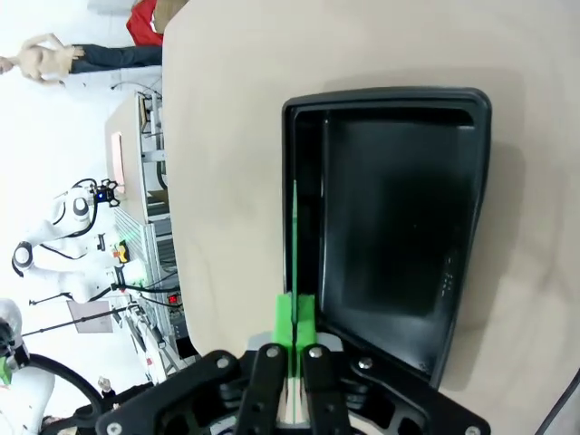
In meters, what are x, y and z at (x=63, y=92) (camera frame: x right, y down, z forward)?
(-1.964, -1.156, 2.169)

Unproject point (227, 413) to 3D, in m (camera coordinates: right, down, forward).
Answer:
(-0.021, 0.064, 0.096)

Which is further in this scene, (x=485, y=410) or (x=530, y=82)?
(x=485, y=410)

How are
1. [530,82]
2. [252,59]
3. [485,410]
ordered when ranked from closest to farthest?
1. [530,82]
2. [485,410]
3. [252,59]

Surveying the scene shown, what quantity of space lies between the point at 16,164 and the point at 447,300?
3003 mm

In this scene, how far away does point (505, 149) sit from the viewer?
13.3cm

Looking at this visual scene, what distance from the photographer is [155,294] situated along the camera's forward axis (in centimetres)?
146.1

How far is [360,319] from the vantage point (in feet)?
0.755

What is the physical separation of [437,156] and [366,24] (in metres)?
0.100

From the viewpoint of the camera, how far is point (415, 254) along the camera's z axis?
0.607ft

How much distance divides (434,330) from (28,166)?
117.48 inches

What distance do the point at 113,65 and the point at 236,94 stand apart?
2519 millimetres

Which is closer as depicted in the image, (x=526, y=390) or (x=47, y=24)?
(x=526, y=390)

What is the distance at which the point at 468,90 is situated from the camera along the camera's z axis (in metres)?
0.114

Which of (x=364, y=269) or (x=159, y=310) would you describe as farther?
(x=159, y=310)

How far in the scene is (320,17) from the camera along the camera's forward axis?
0.208m

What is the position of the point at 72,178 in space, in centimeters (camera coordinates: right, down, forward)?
(-186.4, -40.2, 234.1)

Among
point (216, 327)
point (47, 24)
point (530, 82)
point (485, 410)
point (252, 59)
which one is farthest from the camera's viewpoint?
point (47, 24)

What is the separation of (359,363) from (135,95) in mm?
1430

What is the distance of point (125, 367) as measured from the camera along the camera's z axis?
8.400 feet

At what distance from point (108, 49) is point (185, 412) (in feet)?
9.140

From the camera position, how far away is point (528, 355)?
0.133 metres

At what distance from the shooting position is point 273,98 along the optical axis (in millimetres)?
268
